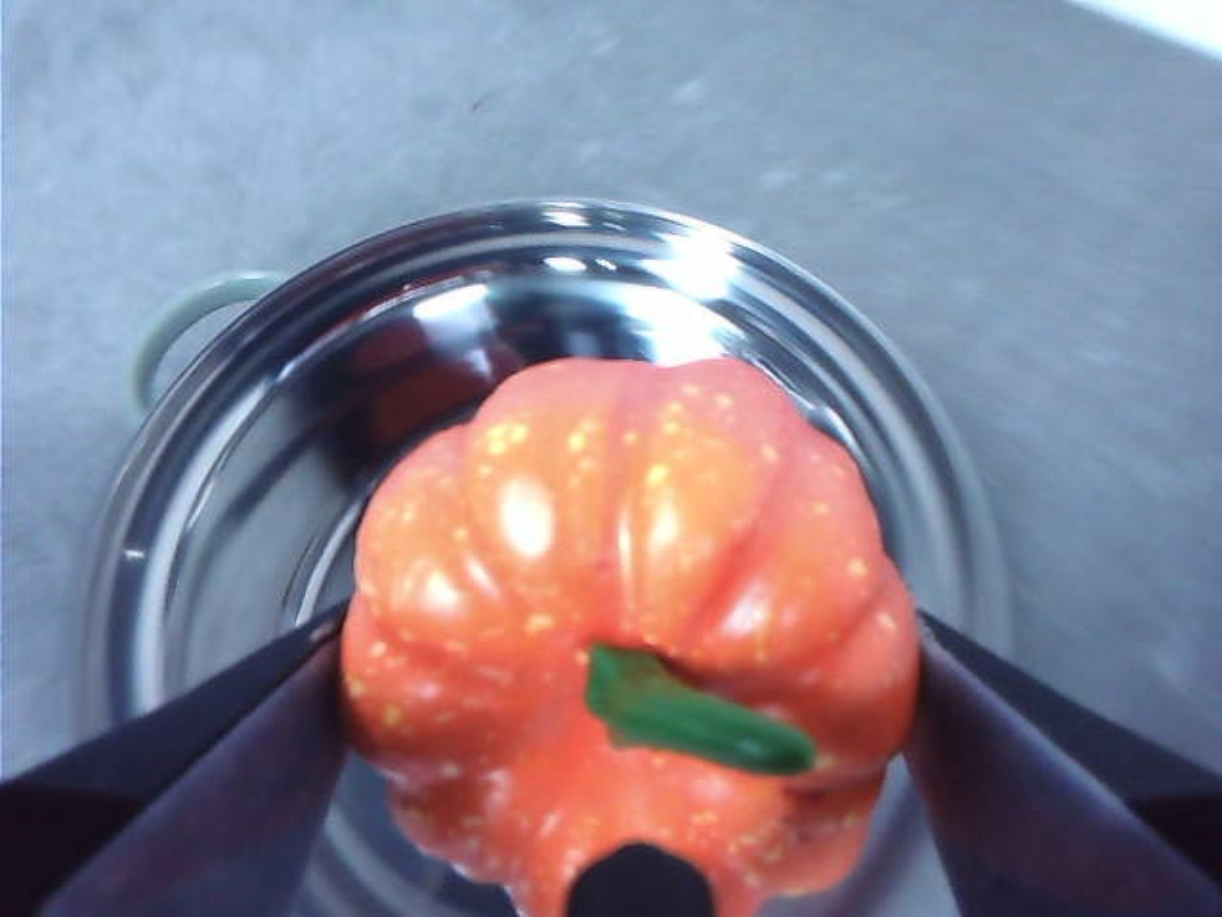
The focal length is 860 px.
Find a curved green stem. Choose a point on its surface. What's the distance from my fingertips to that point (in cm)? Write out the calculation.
Where the fingertips would meet: at (625, 622), depth ≈ 13.4 cm
Curved green stem: at (646, 707), depth ≈ 9.1 cm
Forward = object depth - fingertip depth = 9.1 - 13.4 = -4.3 cm
Right of the fingertips ≈ 0.2 cm
Down from the fingertips ≈ 0.1 cm
Straight-line distance = sqrt(forward^2 + right^2 + down^2) = sqrt((-4.3)^2 + 0.2^2 + 0.1^2) = 4.3 cm
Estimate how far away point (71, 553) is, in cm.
37.6
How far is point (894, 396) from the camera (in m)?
0.243
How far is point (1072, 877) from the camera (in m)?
0.093
